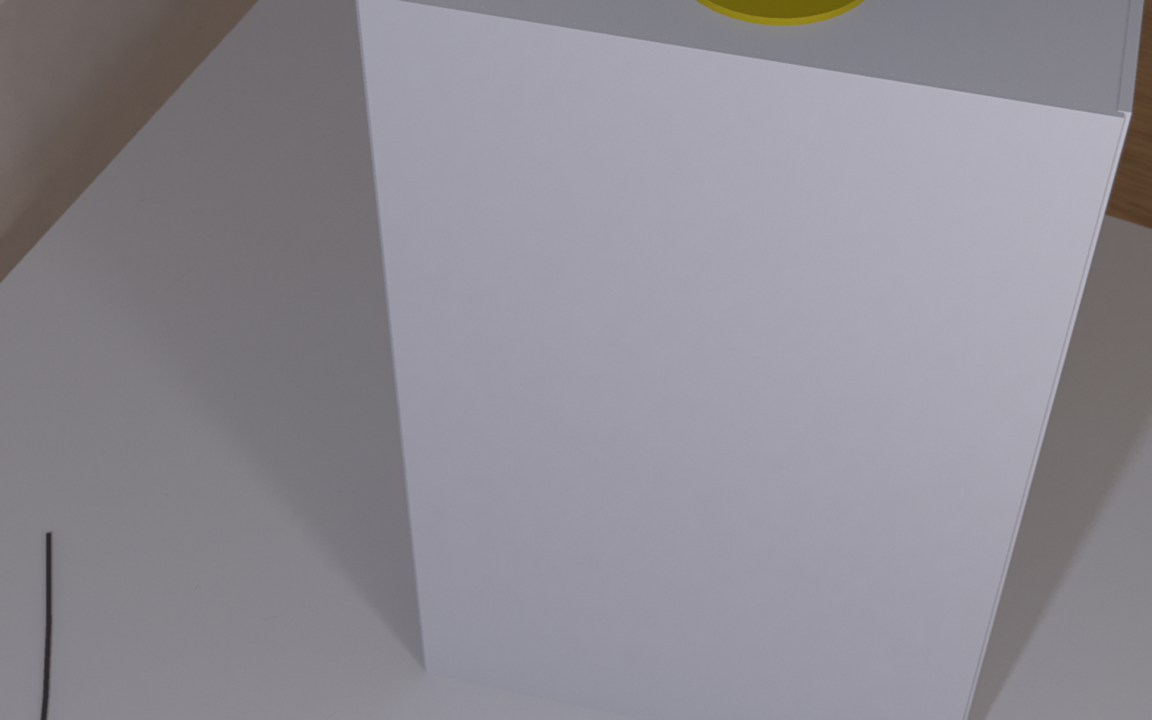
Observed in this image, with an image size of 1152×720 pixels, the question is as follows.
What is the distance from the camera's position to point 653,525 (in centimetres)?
112.6

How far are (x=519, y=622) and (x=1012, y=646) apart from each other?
32.4cm

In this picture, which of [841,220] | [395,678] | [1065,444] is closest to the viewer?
[841,220]

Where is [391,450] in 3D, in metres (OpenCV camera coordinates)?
(-0.127, 0.062, 1.420)

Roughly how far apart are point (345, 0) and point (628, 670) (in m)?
0.73

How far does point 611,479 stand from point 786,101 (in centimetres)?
29.4

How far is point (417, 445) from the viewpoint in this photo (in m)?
1.12

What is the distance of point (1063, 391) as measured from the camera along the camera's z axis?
1.45 metres

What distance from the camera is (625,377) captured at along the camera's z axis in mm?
1039

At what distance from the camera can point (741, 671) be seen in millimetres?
1212

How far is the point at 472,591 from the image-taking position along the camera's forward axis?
1.22 meters

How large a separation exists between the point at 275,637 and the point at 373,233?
36.4 cm

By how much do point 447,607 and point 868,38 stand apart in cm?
50.5

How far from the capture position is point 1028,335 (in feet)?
3.10

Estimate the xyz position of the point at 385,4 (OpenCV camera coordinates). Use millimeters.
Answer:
(-82, -154, 893)

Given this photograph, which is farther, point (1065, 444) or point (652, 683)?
point (1065, 444)

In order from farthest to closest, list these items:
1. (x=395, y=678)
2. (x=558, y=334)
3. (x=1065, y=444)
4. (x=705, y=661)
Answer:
(x=1065, y=444) > (x=395, y=678) > (x=705, y=661) > (x=558, y=334)

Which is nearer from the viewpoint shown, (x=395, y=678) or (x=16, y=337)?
(x=395, y=678)

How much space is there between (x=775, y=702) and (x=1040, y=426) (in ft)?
1.02

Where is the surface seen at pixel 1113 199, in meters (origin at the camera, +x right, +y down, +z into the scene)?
(0.671, -0.200, 2.576)

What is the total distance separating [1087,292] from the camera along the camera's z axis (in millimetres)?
1517

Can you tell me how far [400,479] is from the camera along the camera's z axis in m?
1.40
